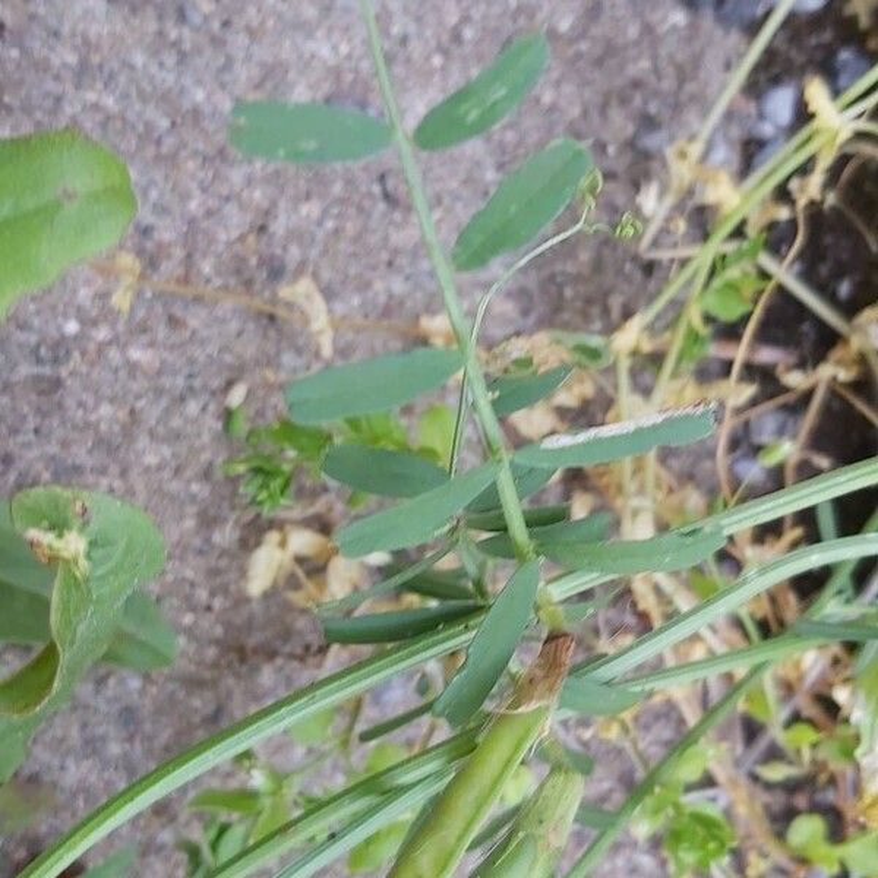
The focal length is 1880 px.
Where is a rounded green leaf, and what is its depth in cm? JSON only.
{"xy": [369, 384], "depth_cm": 19.0}
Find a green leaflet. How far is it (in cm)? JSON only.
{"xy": [621, 439], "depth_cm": 19.1}
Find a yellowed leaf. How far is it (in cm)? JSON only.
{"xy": [312, 312], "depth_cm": 25.9}
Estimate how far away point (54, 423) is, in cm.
25.6
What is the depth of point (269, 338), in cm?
26.4
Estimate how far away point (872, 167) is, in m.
0.280
